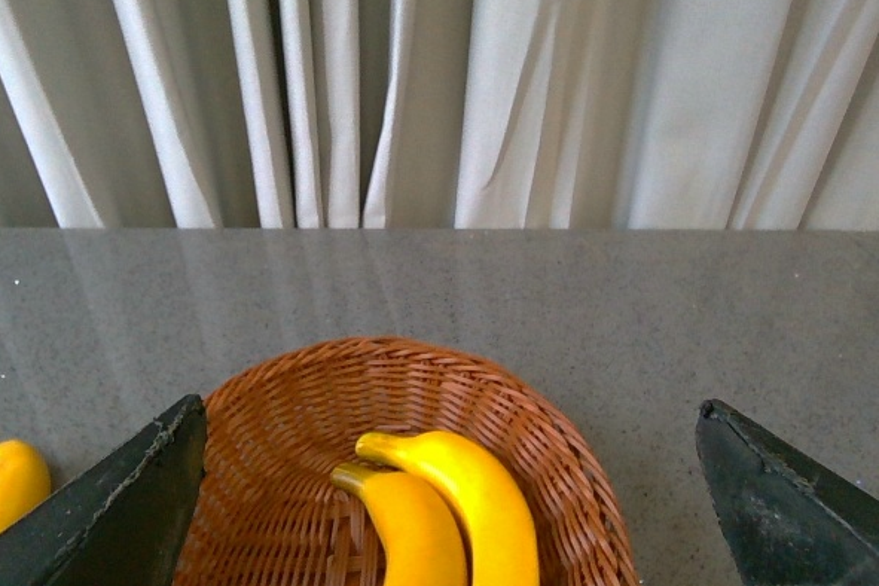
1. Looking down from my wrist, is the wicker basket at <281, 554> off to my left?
Yes
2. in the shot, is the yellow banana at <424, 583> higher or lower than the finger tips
Lower
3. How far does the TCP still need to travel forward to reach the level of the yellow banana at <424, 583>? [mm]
Approximately 82 mm
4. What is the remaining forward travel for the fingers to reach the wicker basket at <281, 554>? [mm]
Approximately 125 mm
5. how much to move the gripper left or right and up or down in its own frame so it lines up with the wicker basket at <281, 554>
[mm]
74 mm to the left, 216 mm down
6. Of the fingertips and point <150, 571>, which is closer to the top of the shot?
The fingertips
